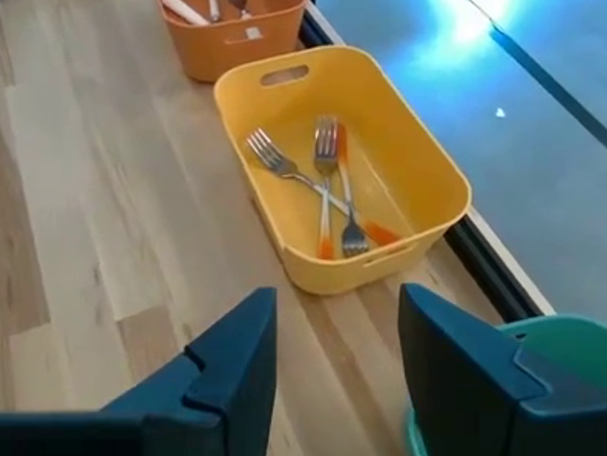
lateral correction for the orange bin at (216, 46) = left
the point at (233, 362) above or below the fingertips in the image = below
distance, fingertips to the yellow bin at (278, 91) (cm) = 37.3
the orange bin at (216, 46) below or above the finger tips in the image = above
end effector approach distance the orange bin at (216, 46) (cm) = 40.8
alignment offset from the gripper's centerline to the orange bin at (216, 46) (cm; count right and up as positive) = [-8.5, 4.5]
